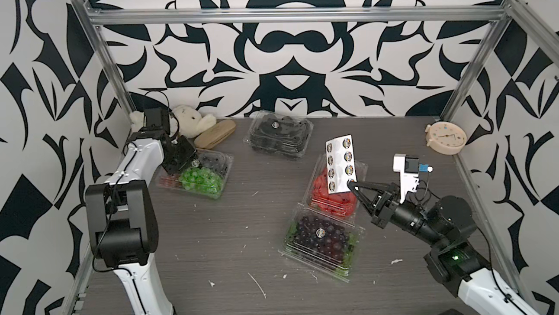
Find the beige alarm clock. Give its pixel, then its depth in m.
(442, 137), 1.140 m
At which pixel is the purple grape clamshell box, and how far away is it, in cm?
(330, 245), 84.2 cm
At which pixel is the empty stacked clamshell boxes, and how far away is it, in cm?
(271, 129), 109.0 cm
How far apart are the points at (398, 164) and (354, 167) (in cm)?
9.2
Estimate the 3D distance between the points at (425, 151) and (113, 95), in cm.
111.6
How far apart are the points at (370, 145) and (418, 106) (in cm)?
64.3
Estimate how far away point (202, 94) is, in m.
1.192
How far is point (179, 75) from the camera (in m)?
1.130
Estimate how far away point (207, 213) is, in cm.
98.6
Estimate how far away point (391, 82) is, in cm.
115.3
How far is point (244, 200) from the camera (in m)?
1.019
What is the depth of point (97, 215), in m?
0.522
